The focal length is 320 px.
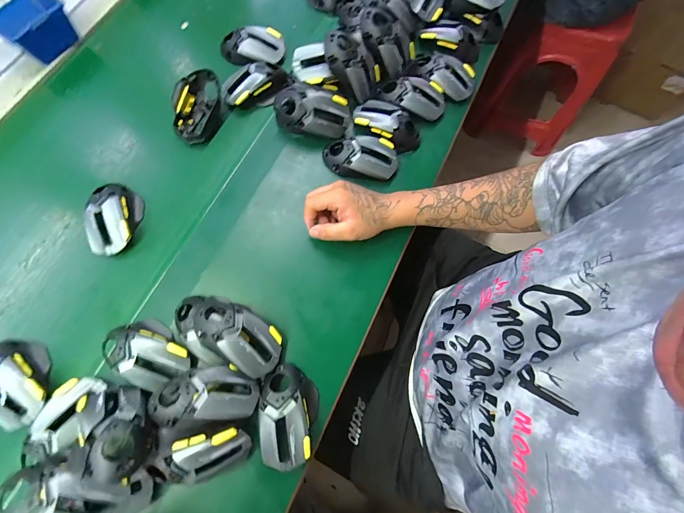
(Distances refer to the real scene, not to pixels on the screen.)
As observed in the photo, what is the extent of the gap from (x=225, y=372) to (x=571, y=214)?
0.464 metres

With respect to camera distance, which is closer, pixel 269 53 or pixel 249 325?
pixel 249 325

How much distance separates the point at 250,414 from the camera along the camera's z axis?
0.391 metres

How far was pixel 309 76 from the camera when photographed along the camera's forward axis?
0.512m

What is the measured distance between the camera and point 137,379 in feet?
1.308

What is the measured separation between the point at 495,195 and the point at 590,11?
2.710ft

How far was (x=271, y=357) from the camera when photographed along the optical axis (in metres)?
0.422

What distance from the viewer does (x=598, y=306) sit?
24.4 cm

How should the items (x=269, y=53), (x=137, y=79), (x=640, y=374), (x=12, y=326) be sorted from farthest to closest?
1. (x=137, y=79)
2. (x=269, y=53)
3. (x=12, y=326)
4. (x=640, y=374)

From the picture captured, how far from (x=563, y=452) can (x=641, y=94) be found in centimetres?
169.1

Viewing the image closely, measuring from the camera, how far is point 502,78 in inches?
47.02

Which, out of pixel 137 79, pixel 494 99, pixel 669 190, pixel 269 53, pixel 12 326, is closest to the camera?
pixel 669 190

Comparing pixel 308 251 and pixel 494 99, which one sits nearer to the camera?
pixel 308 251

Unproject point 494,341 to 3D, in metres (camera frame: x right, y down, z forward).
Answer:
(0.160, 0.089, 0.338)

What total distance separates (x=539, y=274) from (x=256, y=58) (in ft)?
1.869

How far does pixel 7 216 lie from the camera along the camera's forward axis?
487 millimetres

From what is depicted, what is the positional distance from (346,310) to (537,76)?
1.306 meters

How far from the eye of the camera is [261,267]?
0.483 metres

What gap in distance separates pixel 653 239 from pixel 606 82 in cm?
146.0

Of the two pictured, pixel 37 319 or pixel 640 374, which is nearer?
pixel 640 374

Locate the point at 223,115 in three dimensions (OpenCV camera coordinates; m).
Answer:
(-0.203, -0.241, 0.554)

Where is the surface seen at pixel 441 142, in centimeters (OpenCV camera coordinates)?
(17.0, -19.6, 55.6)

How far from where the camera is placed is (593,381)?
0.722 feet
